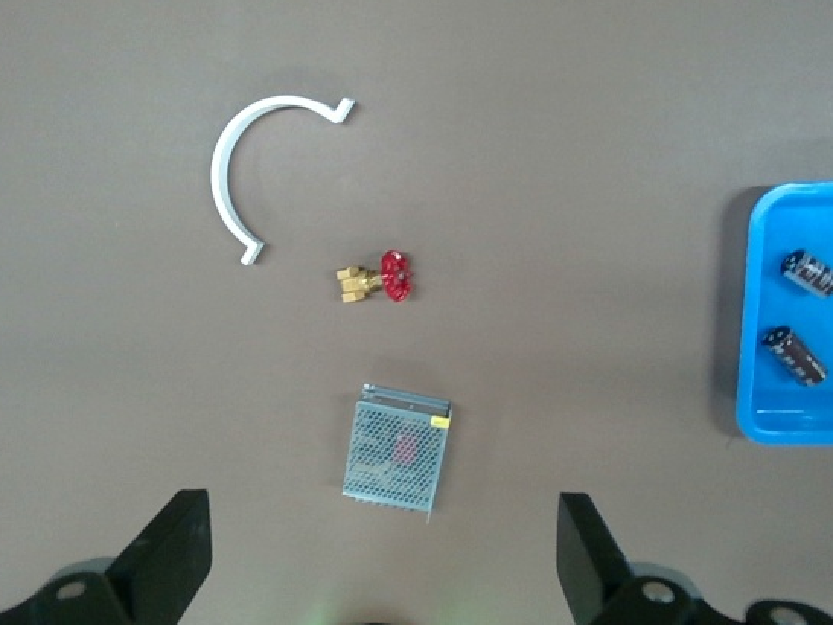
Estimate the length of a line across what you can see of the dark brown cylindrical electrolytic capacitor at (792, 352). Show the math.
Actual size ≈ 7.0 cm
Edge pixels: (771, 329), (818, 381)
Size in pixels = √((818 - 771)² + (381 - 329)²) = 70 px
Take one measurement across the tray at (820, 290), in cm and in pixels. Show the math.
Actual size ≈ 26.0 cm
Edge pixels: (820, 183), (820, 442)
Size in pixels = 442 - 183 = 259 px
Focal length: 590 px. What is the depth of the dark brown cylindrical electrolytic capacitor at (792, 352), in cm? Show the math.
Distance = focal length · actual size / size in pixels = 590 · 7.0 / 70 = 59.0 cm
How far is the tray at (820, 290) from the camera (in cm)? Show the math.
Distance = focal length · actual size / size in pixels = 590 · 26.0 / 259 = 59.2 cm
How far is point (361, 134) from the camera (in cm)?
60.2
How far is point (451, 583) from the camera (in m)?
0.69
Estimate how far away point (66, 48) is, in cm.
60.6
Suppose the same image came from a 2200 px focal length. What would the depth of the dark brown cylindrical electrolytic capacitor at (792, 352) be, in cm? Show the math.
Distance = focal length · actual size / size in pixels = 2200 · 7.0 / 70 = 220.0 cm
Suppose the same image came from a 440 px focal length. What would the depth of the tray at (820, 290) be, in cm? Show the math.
Distance = focal length · actual size / size in pixels = 440 · 26.0 / 259 = 44.2 cm
